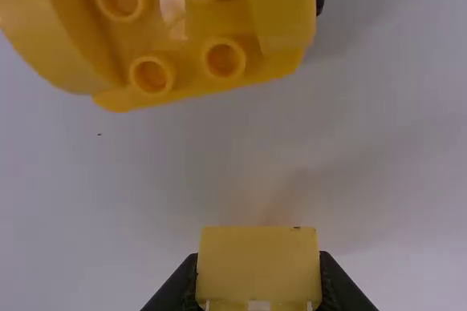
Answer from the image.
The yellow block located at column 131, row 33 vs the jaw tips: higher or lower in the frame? higher
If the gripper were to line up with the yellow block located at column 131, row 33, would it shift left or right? left
